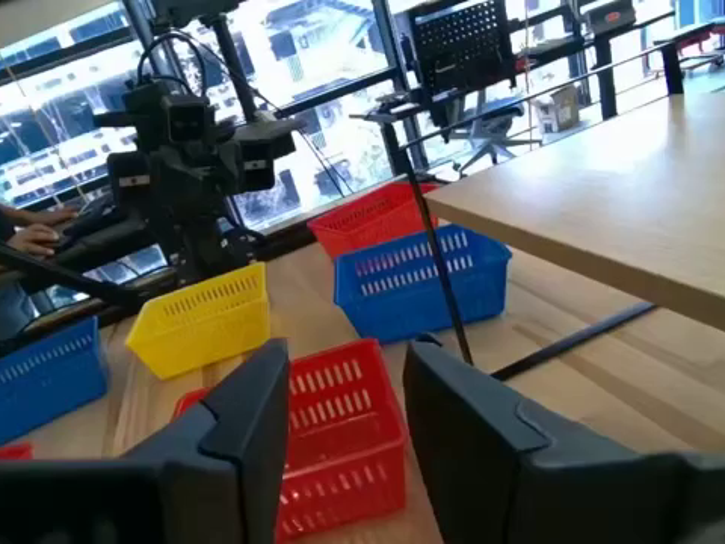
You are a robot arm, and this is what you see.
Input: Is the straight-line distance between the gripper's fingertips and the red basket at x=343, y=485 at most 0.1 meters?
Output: Nope.
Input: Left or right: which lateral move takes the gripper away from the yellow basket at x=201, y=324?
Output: Right.
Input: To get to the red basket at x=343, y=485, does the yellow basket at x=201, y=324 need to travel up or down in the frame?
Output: Down.
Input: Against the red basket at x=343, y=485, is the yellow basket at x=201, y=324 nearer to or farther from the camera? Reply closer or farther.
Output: Farther.
